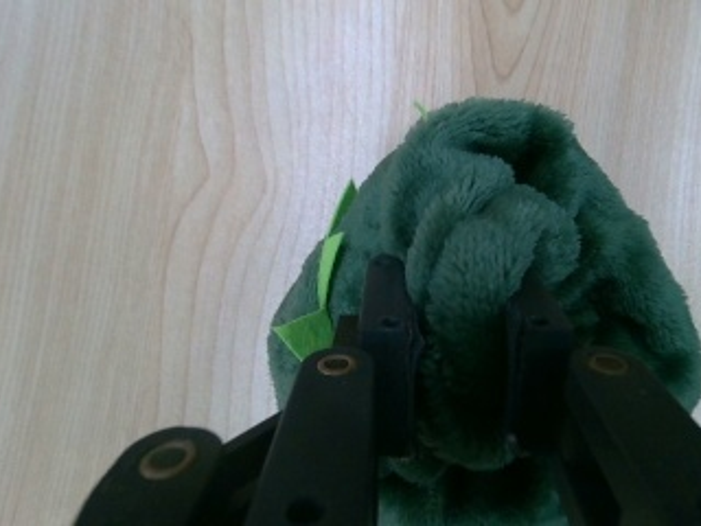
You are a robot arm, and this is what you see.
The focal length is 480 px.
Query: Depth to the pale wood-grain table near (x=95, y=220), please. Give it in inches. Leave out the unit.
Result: 8.1
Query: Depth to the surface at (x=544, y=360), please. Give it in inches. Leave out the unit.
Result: 2.8
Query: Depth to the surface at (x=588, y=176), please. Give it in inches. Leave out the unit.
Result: 3.7
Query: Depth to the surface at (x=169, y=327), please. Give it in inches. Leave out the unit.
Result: 8.0
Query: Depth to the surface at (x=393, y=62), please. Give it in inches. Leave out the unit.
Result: 7.5
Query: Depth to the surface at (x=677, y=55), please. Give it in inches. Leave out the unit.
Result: 7.0
